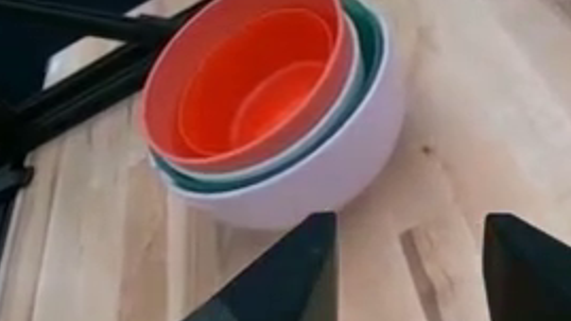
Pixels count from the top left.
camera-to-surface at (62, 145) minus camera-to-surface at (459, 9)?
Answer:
Depth difference is 0.190 metres.
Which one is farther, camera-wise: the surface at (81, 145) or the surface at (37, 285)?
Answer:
The surface at (81, 145), by depth.
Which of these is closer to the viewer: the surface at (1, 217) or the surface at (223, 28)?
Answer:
The surface at (223, 28), by the look of it.
